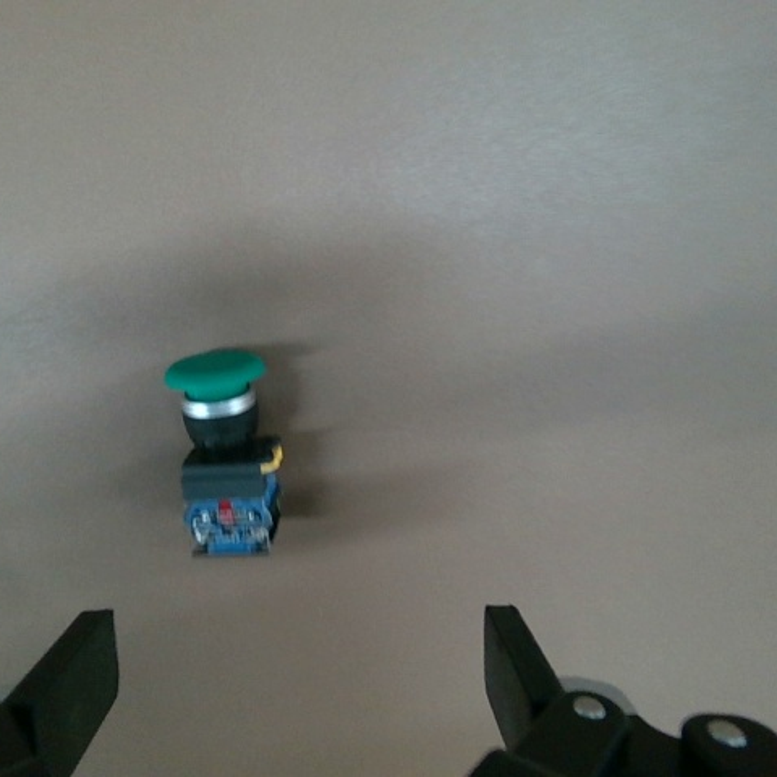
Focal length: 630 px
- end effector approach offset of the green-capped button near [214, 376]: 0.095m
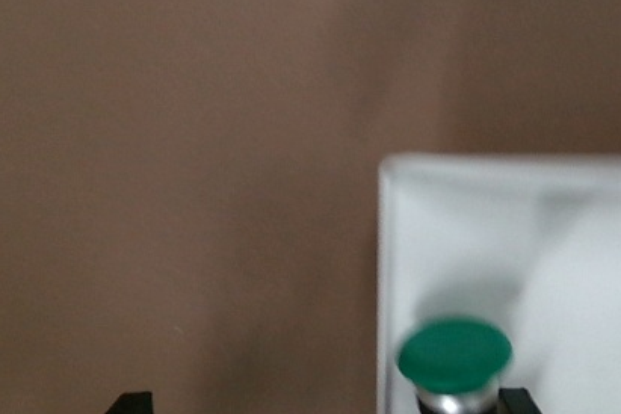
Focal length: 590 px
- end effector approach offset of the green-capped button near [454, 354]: 0.051m
